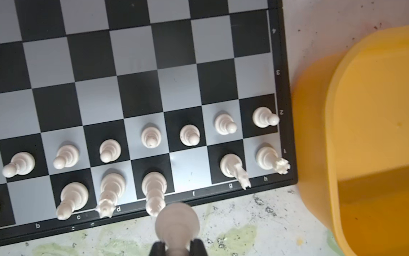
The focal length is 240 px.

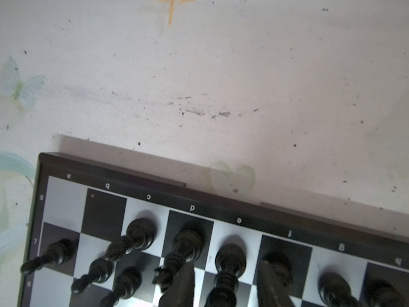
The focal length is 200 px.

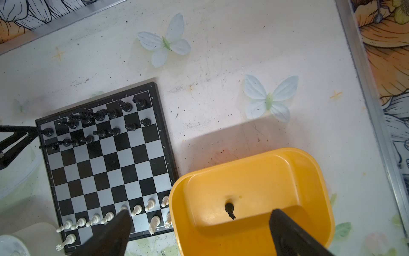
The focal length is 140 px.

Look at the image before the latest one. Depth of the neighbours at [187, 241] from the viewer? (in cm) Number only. 12.3
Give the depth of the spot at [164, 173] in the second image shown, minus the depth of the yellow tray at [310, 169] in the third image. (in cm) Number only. -7.5
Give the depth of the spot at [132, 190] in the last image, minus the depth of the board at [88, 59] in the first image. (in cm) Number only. 12.1
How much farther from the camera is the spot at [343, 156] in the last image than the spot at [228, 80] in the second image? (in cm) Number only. 13.0
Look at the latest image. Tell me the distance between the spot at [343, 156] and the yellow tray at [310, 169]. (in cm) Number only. 10.9
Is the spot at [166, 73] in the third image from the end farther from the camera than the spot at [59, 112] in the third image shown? No.
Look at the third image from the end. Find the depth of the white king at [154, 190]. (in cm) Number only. 18.6
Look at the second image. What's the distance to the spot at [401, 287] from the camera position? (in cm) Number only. 10.1
